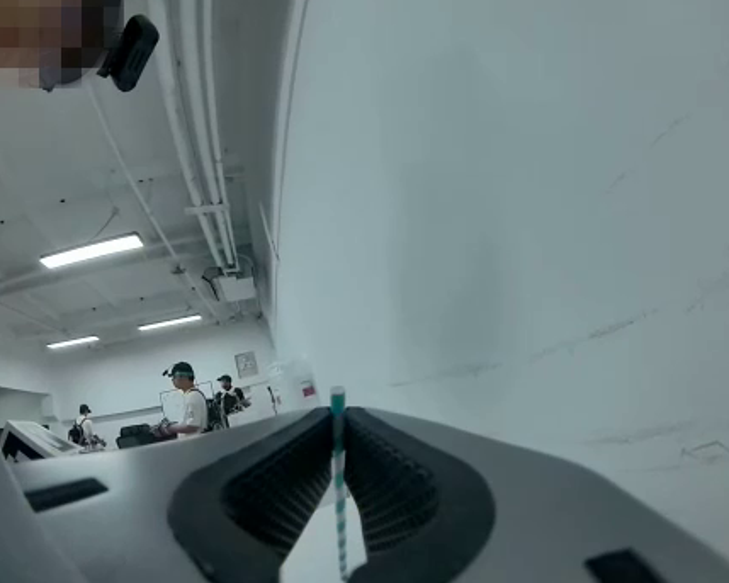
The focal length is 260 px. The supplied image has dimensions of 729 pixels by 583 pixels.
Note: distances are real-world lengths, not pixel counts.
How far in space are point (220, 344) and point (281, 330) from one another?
2955mm

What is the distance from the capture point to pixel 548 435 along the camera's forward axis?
0.825 feet

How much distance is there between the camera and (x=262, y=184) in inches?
77.48

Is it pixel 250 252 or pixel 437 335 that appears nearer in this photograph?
pixel 437 335

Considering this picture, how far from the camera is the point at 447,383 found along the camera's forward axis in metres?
0.415

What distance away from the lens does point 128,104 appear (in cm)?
129.0

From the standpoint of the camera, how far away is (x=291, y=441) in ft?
0.249

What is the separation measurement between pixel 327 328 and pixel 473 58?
979mm

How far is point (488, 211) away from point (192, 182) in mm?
2098

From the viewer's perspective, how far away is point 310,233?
100.5 cm

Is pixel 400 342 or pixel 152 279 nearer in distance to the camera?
pixel 400 342

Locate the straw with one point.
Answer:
(340,493)

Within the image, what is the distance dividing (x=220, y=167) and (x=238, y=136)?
0.764m

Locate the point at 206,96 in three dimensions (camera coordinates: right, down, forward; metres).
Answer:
(-0.900, -1.126, 1.083)

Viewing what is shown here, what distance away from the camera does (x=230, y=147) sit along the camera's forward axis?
2.123 meters

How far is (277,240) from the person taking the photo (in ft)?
5.688

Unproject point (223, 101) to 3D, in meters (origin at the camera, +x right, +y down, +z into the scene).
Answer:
(-1.202, -1.643, 1.688)

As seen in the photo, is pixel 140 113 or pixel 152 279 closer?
pixel 140 113
